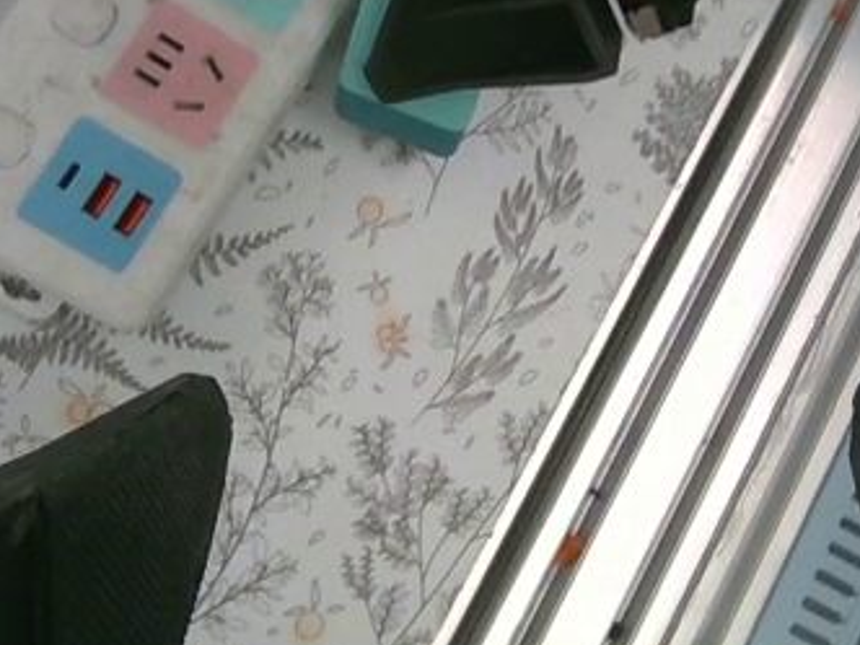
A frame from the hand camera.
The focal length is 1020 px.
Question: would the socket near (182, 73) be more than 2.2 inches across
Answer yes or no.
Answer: No

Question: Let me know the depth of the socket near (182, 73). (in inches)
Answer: The camera is 11.7 inches from the socket near (182, 73).

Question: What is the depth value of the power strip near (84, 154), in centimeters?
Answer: Somewhere near 28.9 centimeters.

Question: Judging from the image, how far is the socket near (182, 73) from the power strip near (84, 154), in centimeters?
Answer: I'd say 3.6 centimeters.

